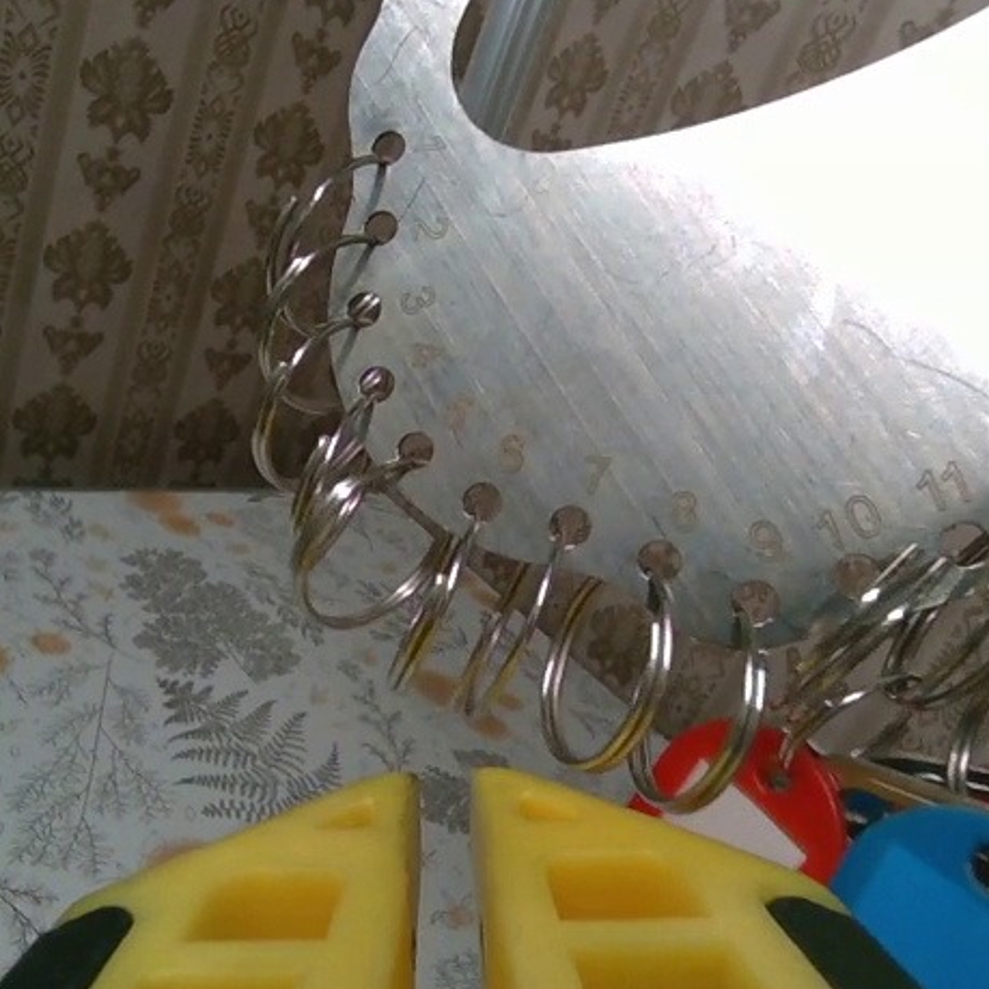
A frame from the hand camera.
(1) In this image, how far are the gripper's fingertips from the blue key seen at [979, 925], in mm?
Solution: 51 mm
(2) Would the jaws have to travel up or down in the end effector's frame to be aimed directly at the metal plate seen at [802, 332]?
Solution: up
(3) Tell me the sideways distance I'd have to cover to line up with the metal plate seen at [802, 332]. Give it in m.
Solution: right 0.035 m
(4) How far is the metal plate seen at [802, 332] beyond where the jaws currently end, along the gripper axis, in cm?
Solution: 1.1 cm
